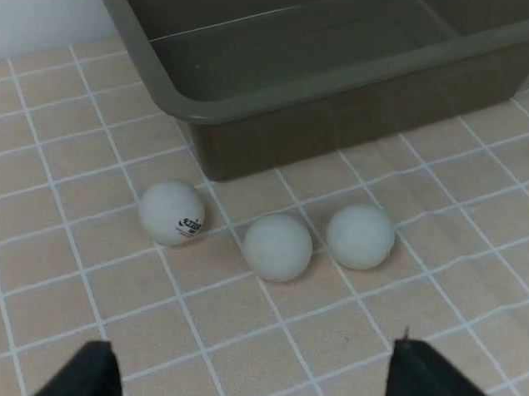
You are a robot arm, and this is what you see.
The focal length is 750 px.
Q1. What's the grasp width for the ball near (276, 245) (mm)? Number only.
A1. 39

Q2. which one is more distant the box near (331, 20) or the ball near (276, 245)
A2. box

